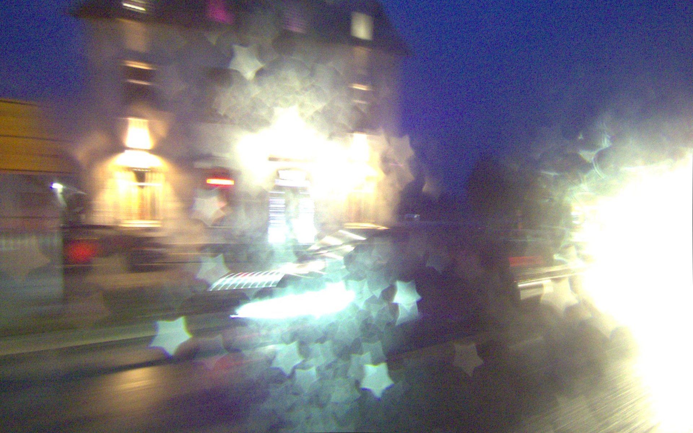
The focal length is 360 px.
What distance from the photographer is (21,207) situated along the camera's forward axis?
463cm

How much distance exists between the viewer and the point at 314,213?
16148mm

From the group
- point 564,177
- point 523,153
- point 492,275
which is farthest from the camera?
point 564,177

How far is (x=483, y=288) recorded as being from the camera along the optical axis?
13.9 ft

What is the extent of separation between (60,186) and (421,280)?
16.0ft

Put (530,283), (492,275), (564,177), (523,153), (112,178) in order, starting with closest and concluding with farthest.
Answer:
(492,275) → (530,283) → (112,178) → (523,153) → (564,177)

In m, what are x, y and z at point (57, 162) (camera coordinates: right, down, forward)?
(-3.92, -0.73, 4.77)

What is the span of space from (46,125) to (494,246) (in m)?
6.10

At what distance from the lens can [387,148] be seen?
16709mm

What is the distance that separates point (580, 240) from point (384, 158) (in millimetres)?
17664

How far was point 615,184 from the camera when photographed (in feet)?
172

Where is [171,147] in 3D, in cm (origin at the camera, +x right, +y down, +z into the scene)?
(-732, -284, 1469)

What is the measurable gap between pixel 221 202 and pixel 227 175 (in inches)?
45.1

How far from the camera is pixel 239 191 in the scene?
15388mm

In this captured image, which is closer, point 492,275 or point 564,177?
point 492,275

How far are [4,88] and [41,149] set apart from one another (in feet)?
2.51

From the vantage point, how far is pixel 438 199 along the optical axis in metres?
71.6

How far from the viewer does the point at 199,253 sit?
49.6 ft

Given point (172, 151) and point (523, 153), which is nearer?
point (172, 151)

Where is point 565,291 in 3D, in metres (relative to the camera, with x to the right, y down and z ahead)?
(4.48, 1.44, 7.34)

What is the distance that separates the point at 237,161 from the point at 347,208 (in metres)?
5.23

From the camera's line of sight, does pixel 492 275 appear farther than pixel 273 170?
No

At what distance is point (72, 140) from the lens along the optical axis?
4.83 meters
